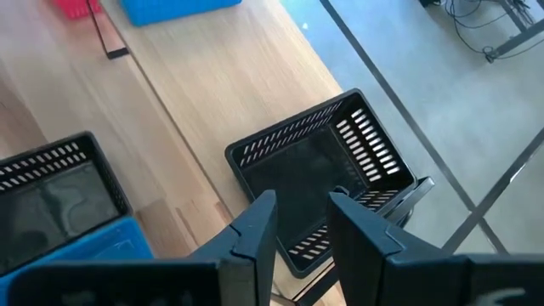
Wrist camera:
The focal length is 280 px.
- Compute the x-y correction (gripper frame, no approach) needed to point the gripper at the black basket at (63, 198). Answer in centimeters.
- left: 26.8 cm, then down: 10.9 cm
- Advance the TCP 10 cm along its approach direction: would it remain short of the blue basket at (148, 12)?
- yes
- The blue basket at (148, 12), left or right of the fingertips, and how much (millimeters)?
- left: 139 mm
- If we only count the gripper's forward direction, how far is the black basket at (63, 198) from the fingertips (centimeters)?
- 19.1 cm
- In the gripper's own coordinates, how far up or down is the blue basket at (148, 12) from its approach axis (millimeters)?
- up: 93 mm
